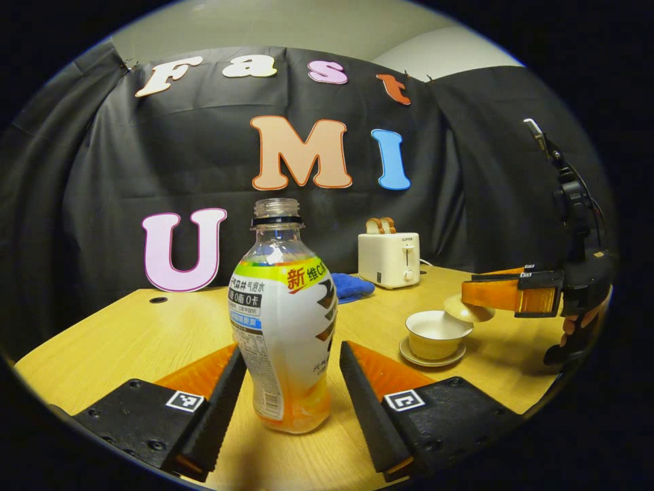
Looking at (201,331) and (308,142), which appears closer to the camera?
(201,331)

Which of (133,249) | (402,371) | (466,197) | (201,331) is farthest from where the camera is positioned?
(466,197)

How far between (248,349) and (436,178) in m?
0.933

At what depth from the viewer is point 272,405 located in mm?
110

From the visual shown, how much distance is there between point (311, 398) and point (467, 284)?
8.07 inches

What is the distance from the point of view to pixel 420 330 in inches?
8.85

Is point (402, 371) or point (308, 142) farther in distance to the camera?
point (308, 142)

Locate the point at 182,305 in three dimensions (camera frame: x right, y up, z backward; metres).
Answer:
(-0.337, -0.164, -0.412)

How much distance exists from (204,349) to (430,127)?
1.207 m

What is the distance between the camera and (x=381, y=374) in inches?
3.67

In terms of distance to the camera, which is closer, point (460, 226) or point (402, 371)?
point (402, 371)

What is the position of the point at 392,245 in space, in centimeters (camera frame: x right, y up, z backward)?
(15.8, 0.2, -51.0)

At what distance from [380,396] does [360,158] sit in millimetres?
789

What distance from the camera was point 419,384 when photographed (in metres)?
0.077

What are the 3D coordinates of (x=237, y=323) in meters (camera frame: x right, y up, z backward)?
(-0.045, -0.046, -0.098)

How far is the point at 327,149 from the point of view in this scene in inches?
26.38

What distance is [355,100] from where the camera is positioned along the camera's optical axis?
70.1cm

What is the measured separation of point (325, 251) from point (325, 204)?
0.562 feet

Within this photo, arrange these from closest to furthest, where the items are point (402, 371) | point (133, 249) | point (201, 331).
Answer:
point (402, 371) < point (201, 331) < point (133, 249)

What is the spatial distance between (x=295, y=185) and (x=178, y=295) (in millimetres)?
520

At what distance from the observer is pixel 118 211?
452 millimetres

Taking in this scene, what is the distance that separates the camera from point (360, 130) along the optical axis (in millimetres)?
718

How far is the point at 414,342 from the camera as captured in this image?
0.660 feet
